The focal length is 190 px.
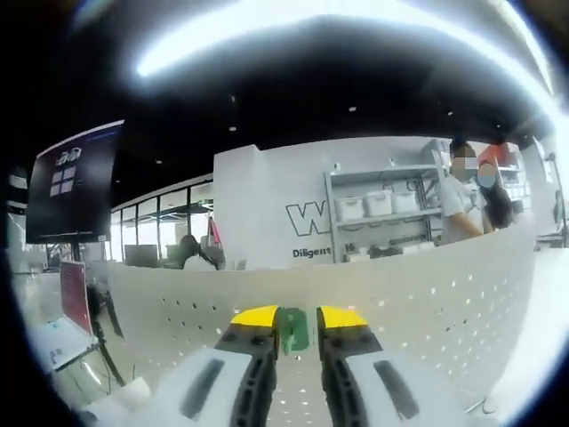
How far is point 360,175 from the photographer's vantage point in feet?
7.07

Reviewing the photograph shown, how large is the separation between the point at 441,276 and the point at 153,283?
0.31 metres

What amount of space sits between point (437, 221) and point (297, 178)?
88.32 inches

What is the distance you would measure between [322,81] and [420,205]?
7.278 ft

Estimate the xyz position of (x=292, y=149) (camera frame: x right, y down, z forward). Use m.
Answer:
(-0.066, -1.044, 2.727)

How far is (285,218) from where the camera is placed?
2.64m

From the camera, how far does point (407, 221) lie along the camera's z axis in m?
2.37

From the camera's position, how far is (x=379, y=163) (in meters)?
2.51

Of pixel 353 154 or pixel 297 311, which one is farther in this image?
pixel 353 154

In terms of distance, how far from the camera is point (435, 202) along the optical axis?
7.461 ft

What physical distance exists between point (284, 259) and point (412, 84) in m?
2.99

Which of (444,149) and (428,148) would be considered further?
(428,148)

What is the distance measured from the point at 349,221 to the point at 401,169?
0.97 m

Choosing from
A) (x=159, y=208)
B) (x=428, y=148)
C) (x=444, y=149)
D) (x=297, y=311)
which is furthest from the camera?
(x=159, y=208)

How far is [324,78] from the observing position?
66.89 inches

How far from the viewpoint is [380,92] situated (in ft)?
6.03

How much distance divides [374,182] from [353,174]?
1.859 feet

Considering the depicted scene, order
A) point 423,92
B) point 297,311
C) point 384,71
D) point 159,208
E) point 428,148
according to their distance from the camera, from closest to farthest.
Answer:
point 297,311 → point 384,71 → point 423,92 → point 428,148 → point 159,208

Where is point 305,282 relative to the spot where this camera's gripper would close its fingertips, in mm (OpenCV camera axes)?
(-4, -5, 15)

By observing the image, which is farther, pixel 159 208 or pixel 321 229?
pixel 159 208

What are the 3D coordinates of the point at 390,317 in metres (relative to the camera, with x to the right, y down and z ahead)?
(0.080, 0.084, 0.130)

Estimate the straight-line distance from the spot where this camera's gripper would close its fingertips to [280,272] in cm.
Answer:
3.3

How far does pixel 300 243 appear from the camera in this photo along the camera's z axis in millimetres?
2588

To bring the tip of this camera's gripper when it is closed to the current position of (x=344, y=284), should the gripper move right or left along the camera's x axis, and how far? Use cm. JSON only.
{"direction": "right", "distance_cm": 2.6}

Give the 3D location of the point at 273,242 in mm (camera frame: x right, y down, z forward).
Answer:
(-324, 336, 2627)

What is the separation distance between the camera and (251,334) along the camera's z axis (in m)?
0.07

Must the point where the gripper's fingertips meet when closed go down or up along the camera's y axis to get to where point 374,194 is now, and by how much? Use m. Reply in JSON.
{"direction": "up", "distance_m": 0.320}
